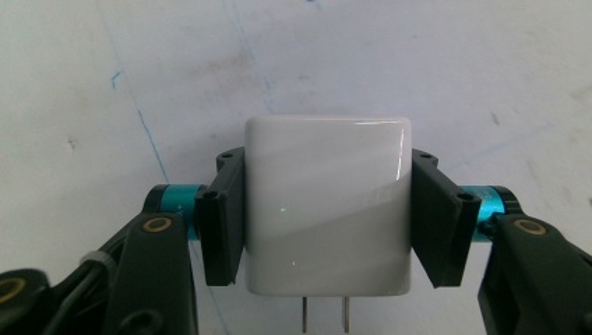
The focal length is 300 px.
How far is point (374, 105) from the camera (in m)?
0.131
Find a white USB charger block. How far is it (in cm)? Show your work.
Pixel: (327, 162)
Edge pixels: (328, 116), (328, 295)
Size in the image = 295 - 116 = 179 px
Actual size ≈ 5.1 cm
Depth = focal length * actual size / size in the image = 300 * 5.1 / 179 = 8.5 cm
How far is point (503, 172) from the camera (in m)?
0.130
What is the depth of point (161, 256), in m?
0.060
